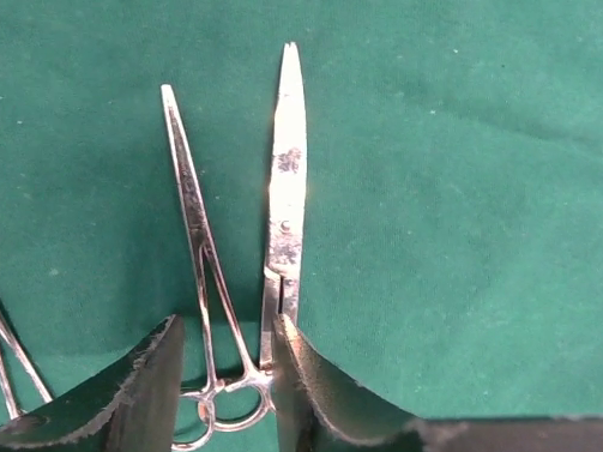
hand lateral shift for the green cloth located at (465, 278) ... 84 millimetres right
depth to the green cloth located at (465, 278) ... 167 millimetres
